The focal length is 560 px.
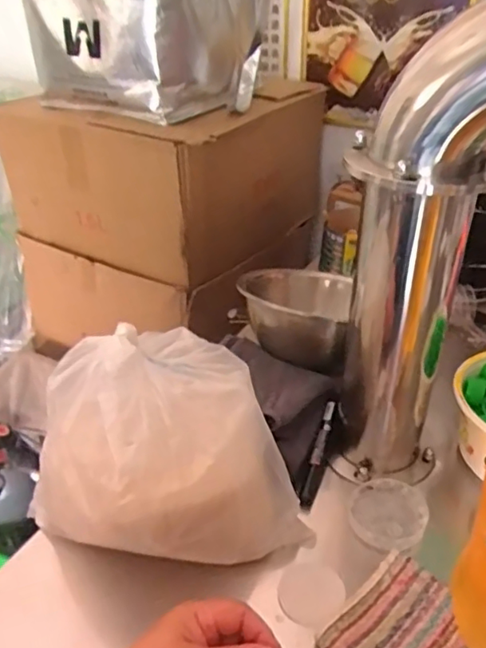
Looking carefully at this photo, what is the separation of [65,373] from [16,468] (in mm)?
741

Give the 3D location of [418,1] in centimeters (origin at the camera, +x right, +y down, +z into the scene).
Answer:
(33.6, -61.7, 106.1)

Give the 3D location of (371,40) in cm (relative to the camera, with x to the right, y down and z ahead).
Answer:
(26.5, -58.5, 114.9)

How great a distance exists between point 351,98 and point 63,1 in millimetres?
599

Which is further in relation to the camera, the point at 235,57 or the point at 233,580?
the point at 235,57

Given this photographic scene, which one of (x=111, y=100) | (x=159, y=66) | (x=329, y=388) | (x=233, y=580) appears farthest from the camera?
(x=111, y=100)

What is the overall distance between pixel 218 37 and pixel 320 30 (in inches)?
14.50

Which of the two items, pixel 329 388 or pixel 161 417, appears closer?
pixel 161 417

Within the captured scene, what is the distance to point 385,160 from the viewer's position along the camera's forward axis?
0.482 m

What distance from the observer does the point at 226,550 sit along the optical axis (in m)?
0.535

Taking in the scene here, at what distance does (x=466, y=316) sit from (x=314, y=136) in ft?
1.941

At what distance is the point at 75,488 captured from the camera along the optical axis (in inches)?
19.54

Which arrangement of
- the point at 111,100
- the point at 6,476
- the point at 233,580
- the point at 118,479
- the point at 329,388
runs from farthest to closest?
the point at 6,476
the point at 111,100
the point at 329,388
the point at 233,580
the point at 118,479

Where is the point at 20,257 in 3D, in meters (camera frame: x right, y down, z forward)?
(-0.502, -0.151, 1.310)

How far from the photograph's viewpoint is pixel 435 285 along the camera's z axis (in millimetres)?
534

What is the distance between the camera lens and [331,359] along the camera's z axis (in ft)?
2.374

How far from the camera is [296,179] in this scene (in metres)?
1.286

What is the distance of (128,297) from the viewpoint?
107.8 cm

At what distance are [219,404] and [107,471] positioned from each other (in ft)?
0.364

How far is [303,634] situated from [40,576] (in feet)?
0.839

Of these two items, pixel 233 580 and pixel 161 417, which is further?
pixel 233 580

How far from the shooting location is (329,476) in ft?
2.434

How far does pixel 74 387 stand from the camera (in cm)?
51.5
